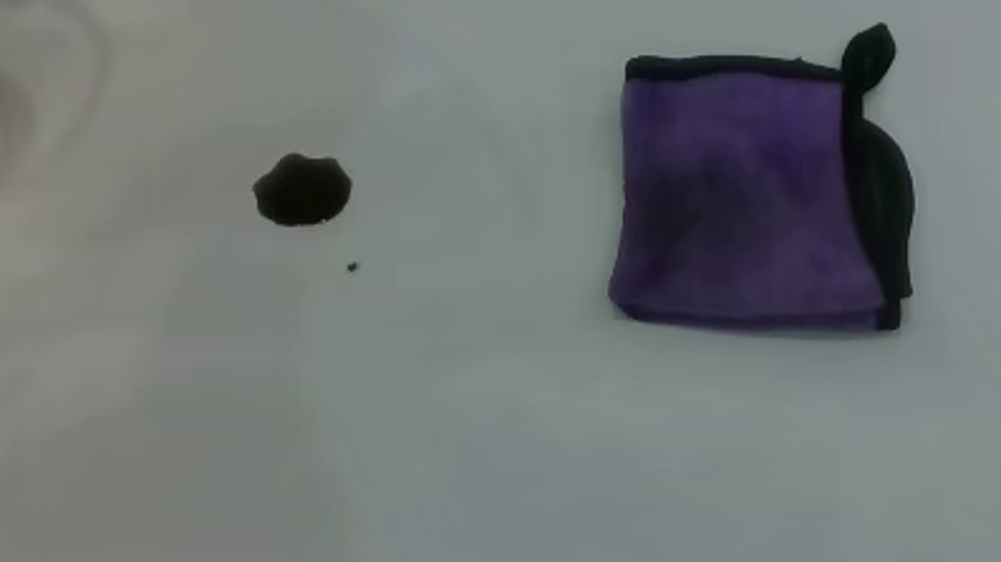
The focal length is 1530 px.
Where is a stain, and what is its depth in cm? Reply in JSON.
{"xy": [303, 190], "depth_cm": 61.0}
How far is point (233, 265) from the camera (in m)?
0.594
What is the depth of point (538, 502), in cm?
53.1
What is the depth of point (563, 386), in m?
0.554
